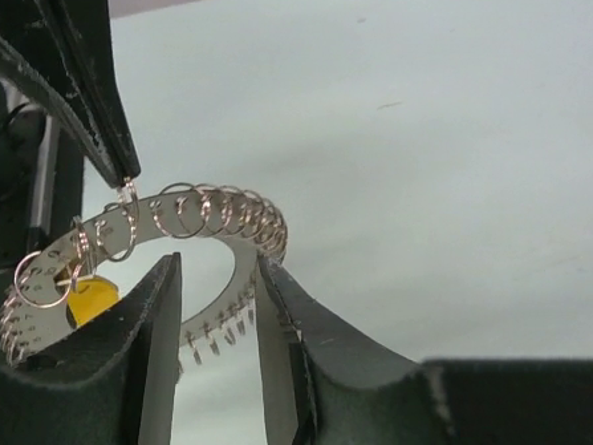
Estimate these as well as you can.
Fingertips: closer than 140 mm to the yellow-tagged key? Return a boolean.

True

